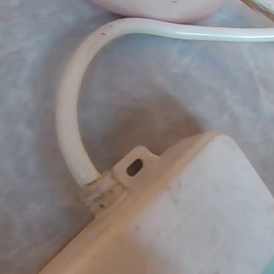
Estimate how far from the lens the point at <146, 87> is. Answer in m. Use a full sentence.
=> The estimated depth of the point at <146, 87> from the camera is 0.138 metres.
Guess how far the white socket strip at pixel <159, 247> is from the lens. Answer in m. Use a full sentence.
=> In this image, the depth of the white socket strip at pixel <159, 247> is roughly 0.092 metres.
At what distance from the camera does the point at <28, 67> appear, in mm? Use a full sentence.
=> Along the camera's viewing axis, the point at <28, 67> is 121 millimetres out.
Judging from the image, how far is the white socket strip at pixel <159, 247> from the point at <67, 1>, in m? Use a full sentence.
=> The Euclidean distance from the white socket strip at pixel <159, 247> to the point at <67, 1> measures 0.096 metres.
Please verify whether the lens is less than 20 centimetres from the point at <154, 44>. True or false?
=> true
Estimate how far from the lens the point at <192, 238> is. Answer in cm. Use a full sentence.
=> The point at <192, 238> is at a depth of 9.7 centimetres.
